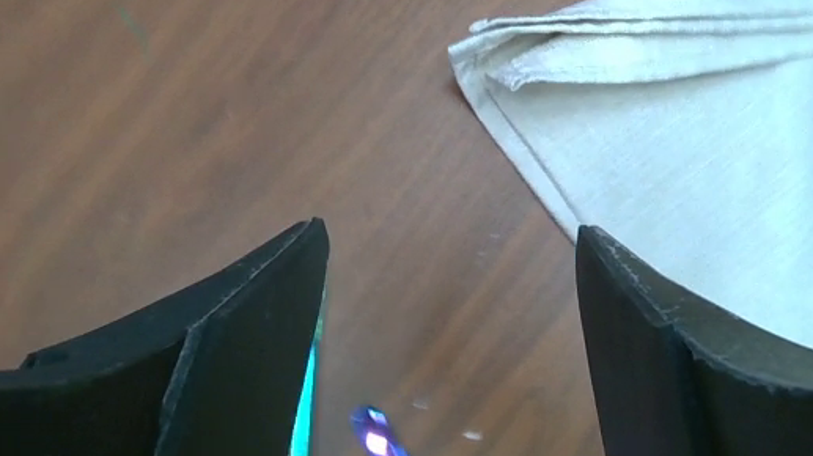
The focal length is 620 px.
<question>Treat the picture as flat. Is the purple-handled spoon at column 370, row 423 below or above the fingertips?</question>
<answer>Below.</answer>
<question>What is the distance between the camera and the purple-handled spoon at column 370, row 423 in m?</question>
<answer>0.261 m.</answer>
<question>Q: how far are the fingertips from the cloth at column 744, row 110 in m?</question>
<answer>0.203 m.</answer>
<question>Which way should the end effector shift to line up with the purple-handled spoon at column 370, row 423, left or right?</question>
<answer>Left.</answer>
